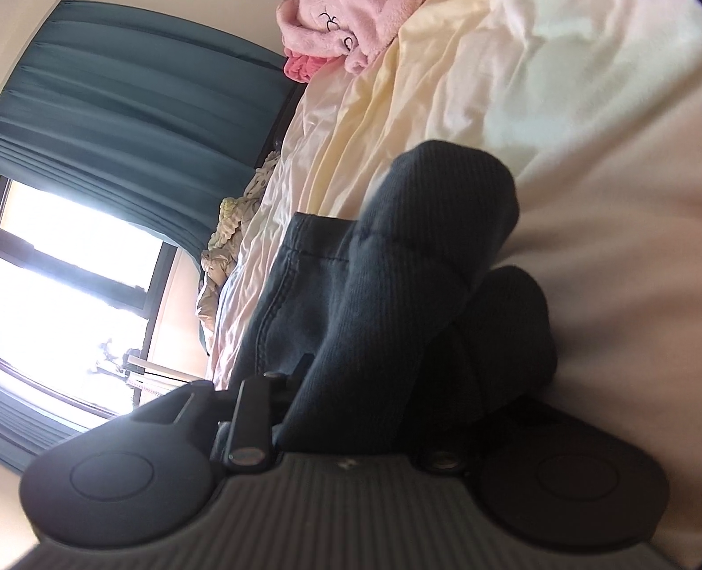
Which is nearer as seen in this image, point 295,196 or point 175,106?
point 295,196

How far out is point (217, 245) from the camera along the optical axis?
120.3cm

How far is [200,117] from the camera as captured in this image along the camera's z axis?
141.5cm

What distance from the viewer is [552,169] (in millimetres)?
93

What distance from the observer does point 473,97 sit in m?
0.15

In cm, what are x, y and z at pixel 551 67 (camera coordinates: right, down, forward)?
(8.4, -9.0, 9.7)

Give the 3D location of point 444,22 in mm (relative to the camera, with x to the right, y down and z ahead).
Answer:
(75, -207, 193)

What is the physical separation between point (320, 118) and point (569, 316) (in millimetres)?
459

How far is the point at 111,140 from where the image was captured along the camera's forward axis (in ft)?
4.02

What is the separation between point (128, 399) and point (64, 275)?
34.66 inches

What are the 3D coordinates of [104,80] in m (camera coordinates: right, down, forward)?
(-1.307, -1.093, 1.135)

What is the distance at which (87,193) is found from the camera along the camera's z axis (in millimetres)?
1212

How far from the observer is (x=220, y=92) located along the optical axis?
143.6 cm

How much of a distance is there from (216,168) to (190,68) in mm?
621

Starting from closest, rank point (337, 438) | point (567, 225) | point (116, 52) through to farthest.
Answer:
point (337, 438) < point (567, 225) < point (116, 52)

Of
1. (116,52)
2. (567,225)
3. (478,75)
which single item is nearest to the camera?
(567,225)

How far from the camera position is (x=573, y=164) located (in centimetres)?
8.6

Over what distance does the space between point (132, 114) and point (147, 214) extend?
56.4 centimetres

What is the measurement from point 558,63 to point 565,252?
0.08 meters

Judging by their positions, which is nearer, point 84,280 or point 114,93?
point 114,93

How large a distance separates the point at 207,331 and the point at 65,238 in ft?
3.90

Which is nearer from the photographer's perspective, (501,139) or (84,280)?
(501,139)

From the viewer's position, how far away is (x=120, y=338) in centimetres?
160.4
